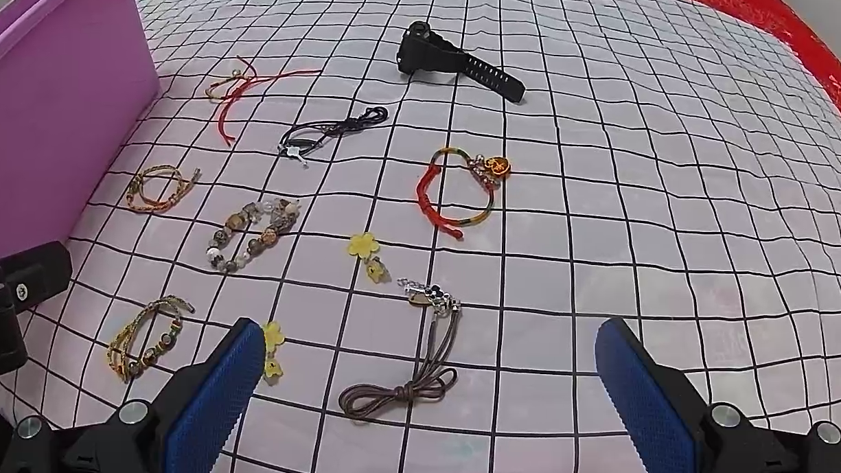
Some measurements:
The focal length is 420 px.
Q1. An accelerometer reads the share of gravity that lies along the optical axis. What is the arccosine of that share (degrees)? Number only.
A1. 35

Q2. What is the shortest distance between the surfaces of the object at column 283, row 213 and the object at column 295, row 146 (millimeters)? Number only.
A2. 45

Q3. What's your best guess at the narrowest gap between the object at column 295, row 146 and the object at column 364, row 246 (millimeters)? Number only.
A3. 95

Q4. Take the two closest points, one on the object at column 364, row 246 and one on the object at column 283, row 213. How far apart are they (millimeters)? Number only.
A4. 48

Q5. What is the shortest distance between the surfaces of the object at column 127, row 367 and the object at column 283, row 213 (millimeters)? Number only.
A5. 34

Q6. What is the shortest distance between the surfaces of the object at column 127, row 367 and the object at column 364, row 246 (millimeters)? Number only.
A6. 117

